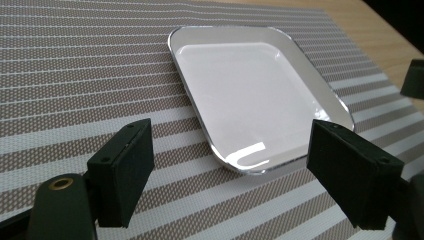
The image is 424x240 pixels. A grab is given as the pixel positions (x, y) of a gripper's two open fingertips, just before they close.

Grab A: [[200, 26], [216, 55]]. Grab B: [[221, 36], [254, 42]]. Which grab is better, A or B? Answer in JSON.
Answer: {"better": "A", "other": "too_narrow"}

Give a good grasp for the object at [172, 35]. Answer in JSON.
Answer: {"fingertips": [[148, 42], [191, 60]]}

